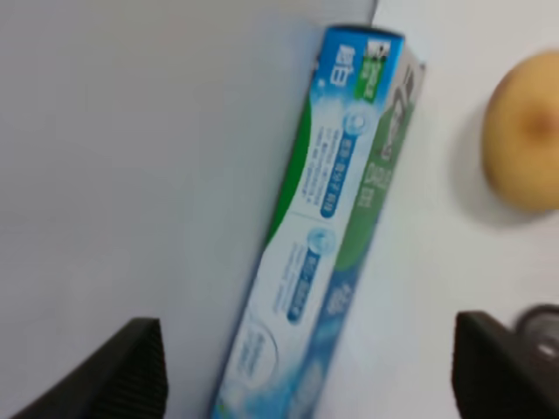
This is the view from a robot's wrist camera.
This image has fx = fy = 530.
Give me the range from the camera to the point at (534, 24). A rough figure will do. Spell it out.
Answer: Twenty-five centimetres
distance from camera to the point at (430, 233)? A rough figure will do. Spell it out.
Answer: Twenty-six centimetres
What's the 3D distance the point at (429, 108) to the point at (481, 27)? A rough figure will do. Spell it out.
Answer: Four centimetres
